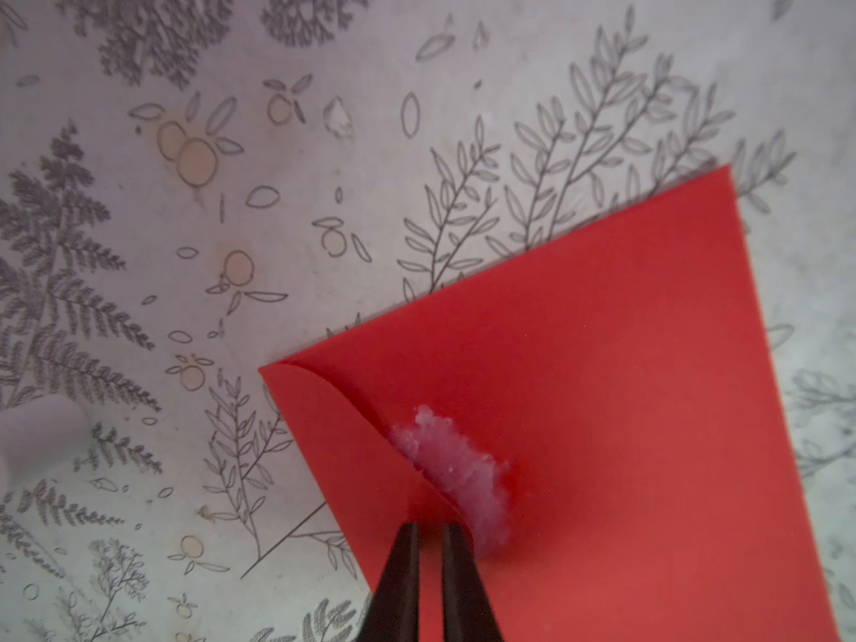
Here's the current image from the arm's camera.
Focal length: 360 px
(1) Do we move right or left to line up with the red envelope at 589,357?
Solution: That's right.
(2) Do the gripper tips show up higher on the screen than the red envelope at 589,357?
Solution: No.
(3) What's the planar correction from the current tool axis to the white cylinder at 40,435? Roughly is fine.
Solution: 11 cm left and 2 cm up, then it's aligned.
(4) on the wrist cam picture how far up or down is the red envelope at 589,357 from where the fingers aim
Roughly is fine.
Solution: Jog 5 cm up.
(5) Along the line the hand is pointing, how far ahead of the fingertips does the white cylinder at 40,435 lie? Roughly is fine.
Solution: 1 cm along the approach axis.
